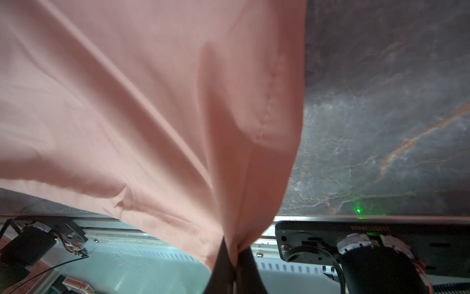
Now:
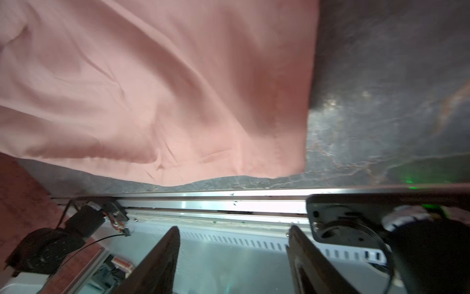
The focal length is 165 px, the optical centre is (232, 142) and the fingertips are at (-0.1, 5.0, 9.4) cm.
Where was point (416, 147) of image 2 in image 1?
[364, 188]
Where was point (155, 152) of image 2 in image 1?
[116, 185]
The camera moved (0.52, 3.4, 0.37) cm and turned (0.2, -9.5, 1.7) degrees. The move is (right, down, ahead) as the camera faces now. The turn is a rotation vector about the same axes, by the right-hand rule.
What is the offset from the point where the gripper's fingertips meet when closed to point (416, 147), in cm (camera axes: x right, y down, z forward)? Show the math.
In image 1: (364, 188)
Lens distortion: small
Corrected for the turn = (364, 188) rotated by (-0.2, 9.5, -1.7) degrees = (418, 192)
Parallax in y = 192 − 147 = 45 px
Pixels from centre = 192 − 142 = 50 px
Depth = (focal length × move down − pixels from centre × move ahead) ÷ parallax = (165 × 3.4 − 50 × 0.37) ÷ 45 = (561 − 18.5) ÷ 45 = 542.5 ÷ 45 = 12.1 cm
Right of the camera = (x − centre x) × depth ÷ focal length = (416 − 232) × 12.1 ÷ 165 = 13.5 cm
Down from the camera = (y − centre y) × depth ÷ focal length = (147 − 142) × 12.1 ÷ 165 = 0.4 cm
From the fingertips = (right, down, depth) − fingertips = (13.5, 0.4, 12.1) − (-0.1, 5.0, 9.4) = (13.6, -4.6, 2.7) cm
Between the fingers? no
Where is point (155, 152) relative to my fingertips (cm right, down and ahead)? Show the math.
In image 1: (116, 185)
Lens distortion: small
Corrected for the turn = (116, 185) rotated by (-0.2, 9.5, -1.7) degrees = (154, 184)
Parallax in y = 184 − 152 = 32 px
Pixels from centre = 184 − 142 = 42 px
Depth = (focal length × move down − pixels from centre × move ahead) ÷ parallax = (165 × 3.4 − 42 × 0.37) ÷ 32 = (561 − 15.54) ÷ 32 = 545.46 ÷ 32 = 17.0 cm
Right of the camera = (x − centre x) × depth ÷ focal length = (155 − 232) × 17.0 ÷ 165 = -7.9 cm
Down from the camera = (y − centre y) × depth ÷ focal length = (152 − 142) × 17.0 ÷ 165 = 1.0 cm
From the fingertips = (right, down, depth) − fingertips = (-7.9, 1.0, 17.0) − (-0.1, 5.0, 9.4) = (-7.8, -4.0, 7.6) cm
Between the fingers? no
